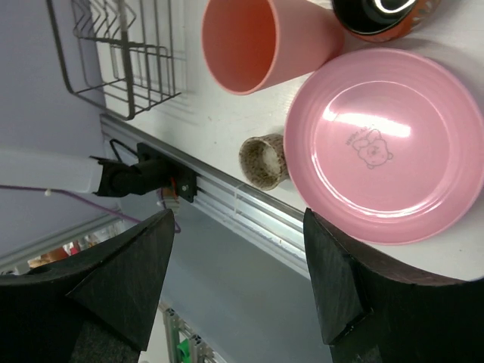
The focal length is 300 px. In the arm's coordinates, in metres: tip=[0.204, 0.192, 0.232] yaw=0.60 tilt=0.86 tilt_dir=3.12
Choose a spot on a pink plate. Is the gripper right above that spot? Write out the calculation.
Pink plate: at (383, 139)
Where the gripper would land: (395, 132)
Gap right in the image ≈ -0.011 m
Gap up in the image ≈ -0.008 m
Image right, in the arm's axes = (cos(yaw), sin(yaw)) = (cos(0.60), sin(0.60)) = (0.825, 0.565)
Image up, in the arm's axes = (-sin(yaw), cos(yaw)) = (-0.565, 0.825)
Move = gap right · image right + gap up · image up = -0.011 · (0.825, 0.565) + (-0.008) · (-0.565, 0.825) = (-0.005, -0.013) m
Target = tip + move = (0.204, 0.192) + (-0.005, -0.013) = (0.199, 0.179) m
Distance to move = √((-0.005)² + (-0.013)²) = 0.014 m
Lined up (within 0.02 m)? 0.014 < 0.02, so yes
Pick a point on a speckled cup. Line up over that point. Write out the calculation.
Speckled cup: at (261, 154)
Where the gripper would land: (395, 132)
Gap right in the image ≈ -0.171 m
Gap up in the image ≈ -0.062 m
Image right, in the arm's axes = (cos(yaw), sin(yaw)) = (cos(0.60), sin(0.60)) = (0.825, 0.565)
Image up, in the arm's axes = (-sin(yaw), cos(yaw)) = (-0.565, 0.825)
Move = gap right · image right + gap up · image up = -0.171 · (0.825, 0.565) + (-0.062) · (-0.565, 0.825) = (-0.106, -0.148) m
Target = tip + move = (0.204, 0.192) + (-0.106, -0.148) = (0.098, 0.044) m
Distance to move = √((-0.106)² + (-0.148)²) = 0.182 m
Lined up already (within 0.02 m)? 0.182 ≥ 0.02, so no
